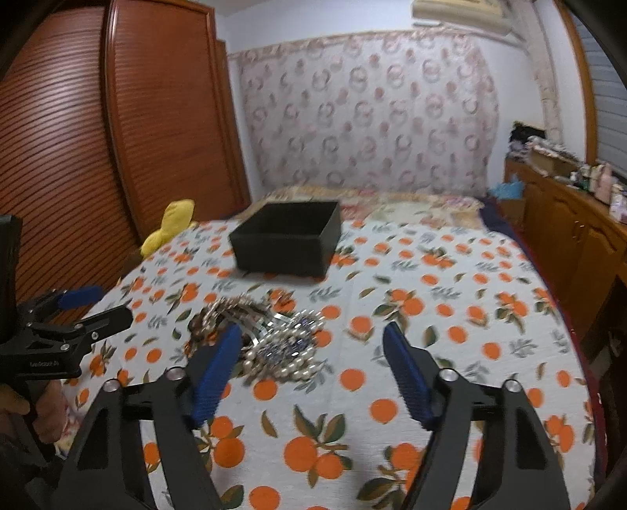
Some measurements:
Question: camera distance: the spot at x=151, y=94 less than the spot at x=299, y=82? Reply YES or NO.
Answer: YES

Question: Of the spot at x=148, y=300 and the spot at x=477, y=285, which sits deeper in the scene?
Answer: the spot at x=148, y=300

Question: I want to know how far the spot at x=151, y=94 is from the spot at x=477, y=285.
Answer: 48.8 inches

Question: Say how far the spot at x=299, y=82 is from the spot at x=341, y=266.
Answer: 84.2 inches

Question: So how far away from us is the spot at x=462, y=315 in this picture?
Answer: 8.4 inches

